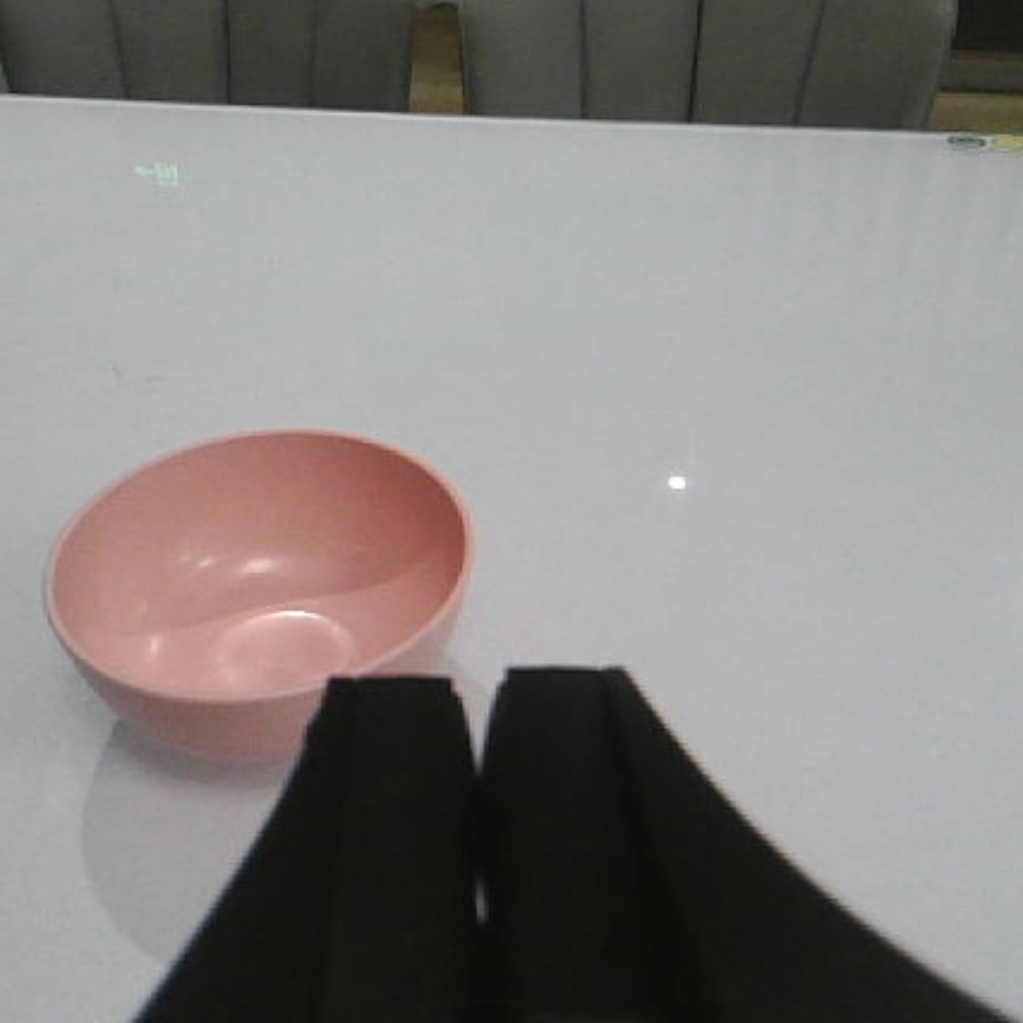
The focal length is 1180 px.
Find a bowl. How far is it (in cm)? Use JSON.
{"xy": [257, 564], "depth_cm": 42.6}
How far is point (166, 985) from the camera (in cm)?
7.5
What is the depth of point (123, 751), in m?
0.382
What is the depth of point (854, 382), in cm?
56.4
